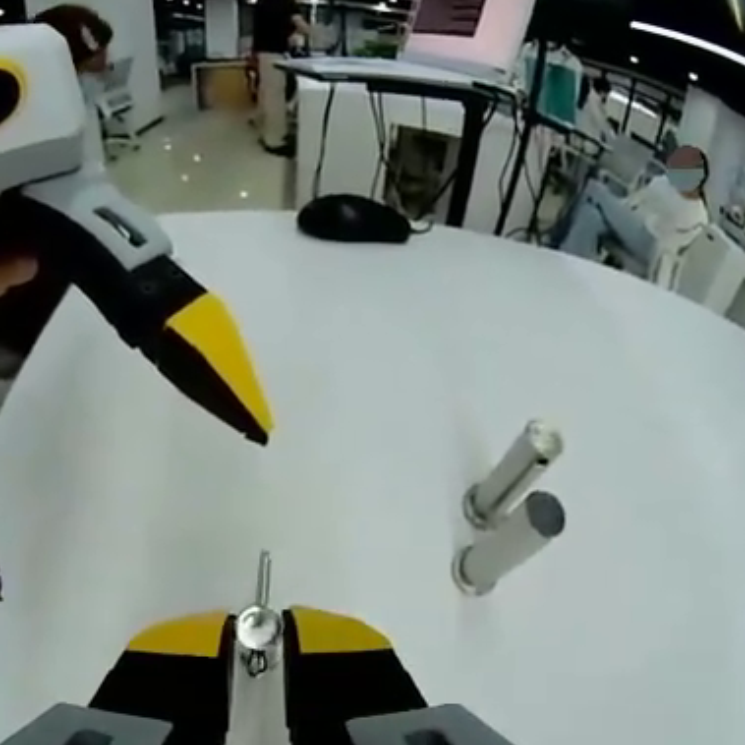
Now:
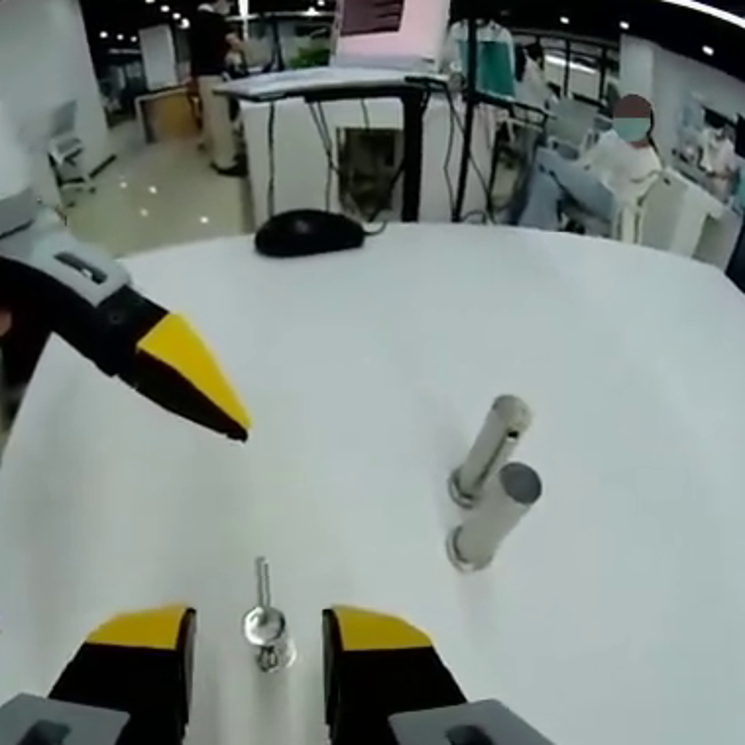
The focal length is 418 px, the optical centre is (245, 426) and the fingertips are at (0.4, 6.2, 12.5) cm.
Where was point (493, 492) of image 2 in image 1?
[515, 518]
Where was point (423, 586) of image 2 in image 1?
[421, 602]
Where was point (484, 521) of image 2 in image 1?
[497, 546]
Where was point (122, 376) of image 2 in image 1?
[144, 350]
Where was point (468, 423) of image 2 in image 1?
[494, 440]
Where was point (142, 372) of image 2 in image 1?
[166, 350]
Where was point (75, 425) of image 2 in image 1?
[84, 382]
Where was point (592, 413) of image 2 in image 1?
[614, 452]
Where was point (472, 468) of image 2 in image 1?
[492, 488]
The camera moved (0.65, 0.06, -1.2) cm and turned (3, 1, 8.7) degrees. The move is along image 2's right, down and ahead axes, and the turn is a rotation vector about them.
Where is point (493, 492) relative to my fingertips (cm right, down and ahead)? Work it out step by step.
In image 1: (515, 518)
Lens distortion: too large to triangulate
Depth ~ 13.9 cm
Right of the camera ~ 9.5 cm
Down from the camera ~ 2.5 cm
From the fingertips = (right, down, depth) - fingertips = (9.5, 2.5, 13.9) - (0.4, 6.2, 12.5) = (9.1, -3.7, 1.4) cm
Would closing now pinch that exact spot? no
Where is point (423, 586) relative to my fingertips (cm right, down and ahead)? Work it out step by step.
In image 1: (421, 602)
Lens distortion: too large to triangulate
Depth ~ 17.3 cm
Right of the camera ~ 8.3 cm
Down from the camera ~ 7.5 cm
From the fingertips = (right, down, depth) - fingertips = (8.3, 7.5, 17.3) - (0.4, 6.2, 12.5) = (7.9, 1.3, 4.8) cm
Would closing now pinch that exact spot? no
